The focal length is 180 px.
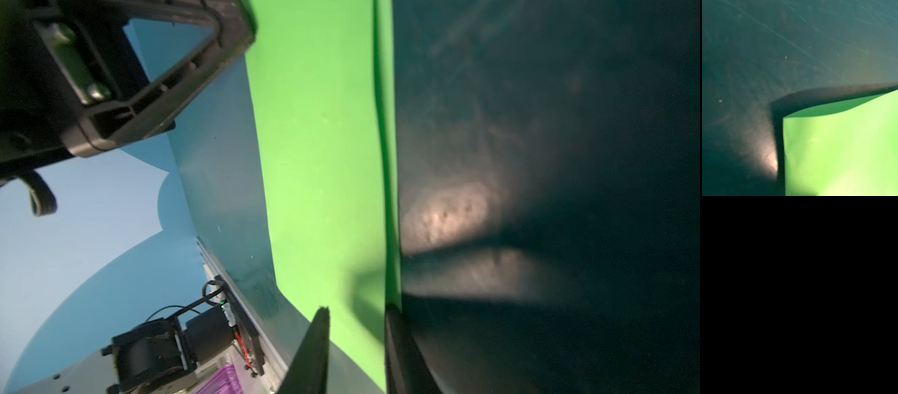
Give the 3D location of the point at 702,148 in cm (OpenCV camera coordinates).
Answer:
(-3.4, 1.7, 6.7)

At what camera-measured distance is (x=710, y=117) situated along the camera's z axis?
0.218ft

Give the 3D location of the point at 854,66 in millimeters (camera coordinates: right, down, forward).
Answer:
(29, -15, 93)

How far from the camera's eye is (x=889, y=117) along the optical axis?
0.11 metres

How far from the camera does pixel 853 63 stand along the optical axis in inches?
3.61

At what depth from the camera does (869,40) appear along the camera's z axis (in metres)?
0.09

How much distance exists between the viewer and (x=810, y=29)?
0.08 metres

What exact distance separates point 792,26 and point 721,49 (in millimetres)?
28

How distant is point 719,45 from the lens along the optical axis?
6.4cm

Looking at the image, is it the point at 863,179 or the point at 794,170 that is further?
the point at 863,179

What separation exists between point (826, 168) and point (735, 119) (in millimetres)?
49

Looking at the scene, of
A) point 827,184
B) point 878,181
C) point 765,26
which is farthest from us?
point 878,181

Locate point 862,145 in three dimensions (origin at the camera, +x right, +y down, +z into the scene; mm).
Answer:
(36, 25, 98)

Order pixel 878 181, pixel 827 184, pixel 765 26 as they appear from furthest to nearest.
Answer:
pixel 878 181 → pixel 827 184 → pixel 765 26

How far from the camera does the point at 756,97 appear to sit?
0.07m

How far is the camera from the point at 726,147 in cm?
7.0

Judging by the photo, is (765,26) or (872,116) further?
(872,116)

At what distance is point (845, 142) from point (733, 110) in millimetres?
56

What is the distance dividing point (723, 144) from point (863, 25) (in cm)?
8.3

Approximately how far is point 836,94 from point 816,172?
0.122 ft

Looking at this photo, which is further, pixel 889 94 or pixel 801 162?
pixel 889 94

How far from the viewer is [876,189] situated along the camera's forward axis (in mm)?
114
